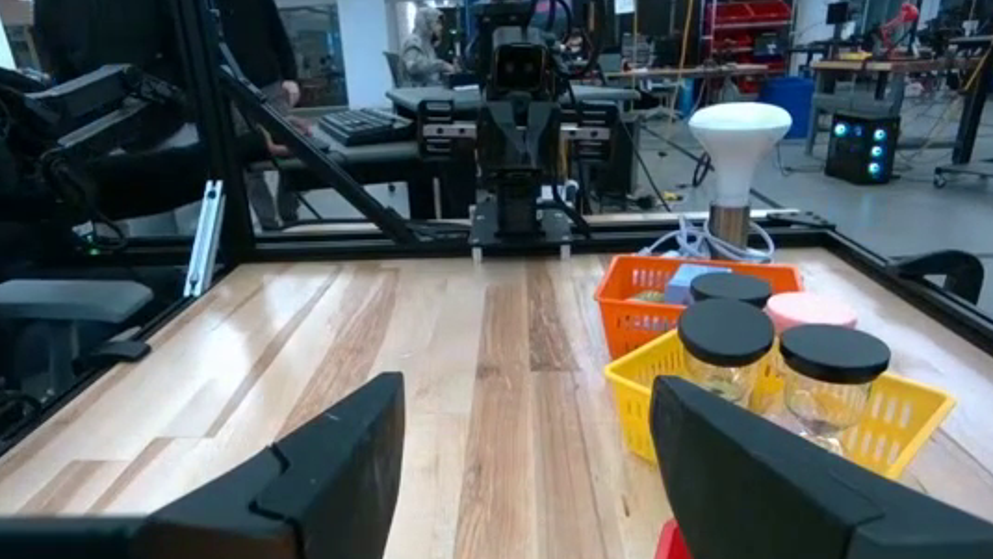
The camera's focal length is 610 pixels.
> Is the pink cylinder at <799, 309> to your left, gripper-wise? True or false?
False
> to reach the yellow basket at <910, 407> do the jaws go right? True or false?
True
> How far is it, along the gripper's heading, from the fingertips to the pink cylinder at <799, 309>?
~20.8 cm
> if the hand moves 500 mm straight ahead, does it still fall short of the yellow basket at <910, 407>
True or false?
False
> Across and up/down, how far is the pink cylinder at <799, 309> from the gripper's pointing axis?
Right: 16.6 cm / down: 6.4 cm
